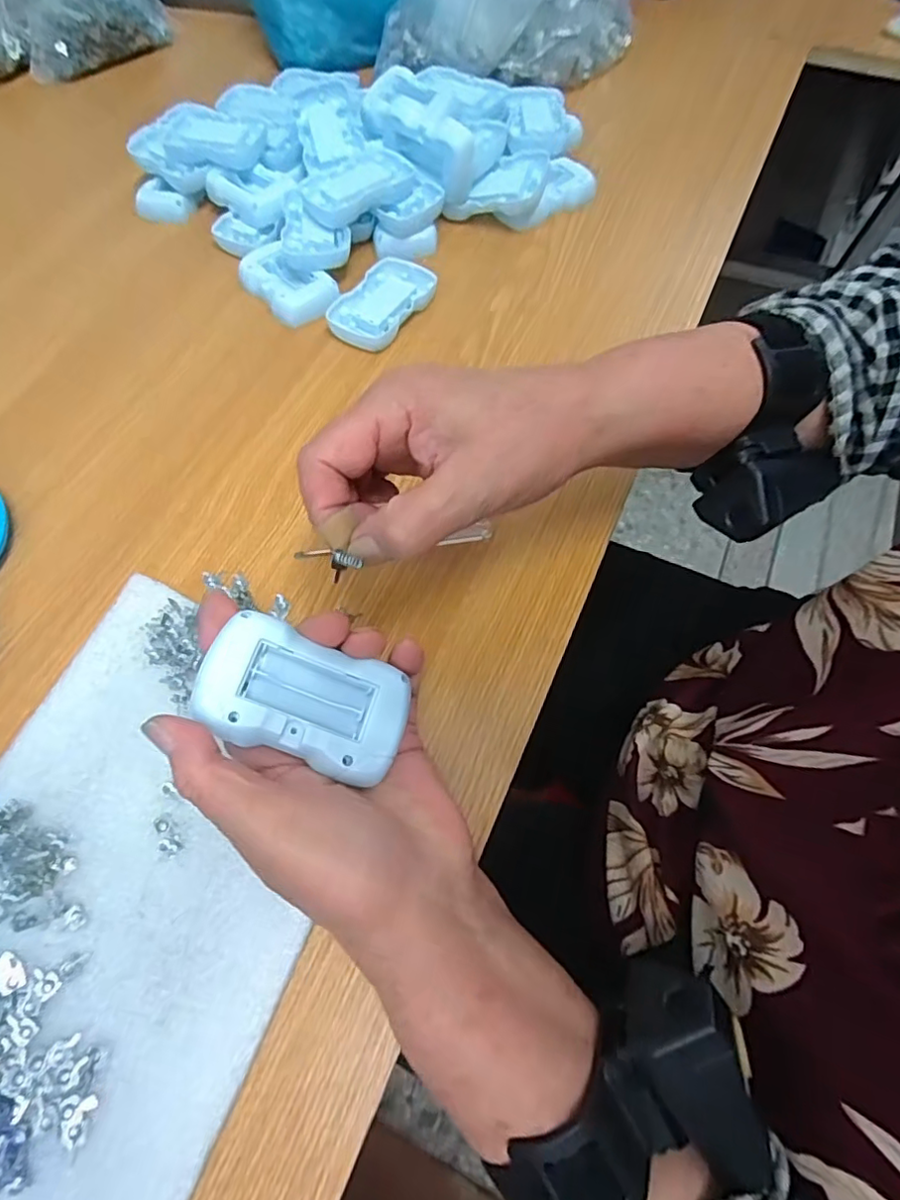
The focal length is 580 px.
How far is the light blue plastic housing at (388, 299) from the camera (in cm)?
45.4
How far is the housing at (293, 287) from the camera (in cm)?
46.8
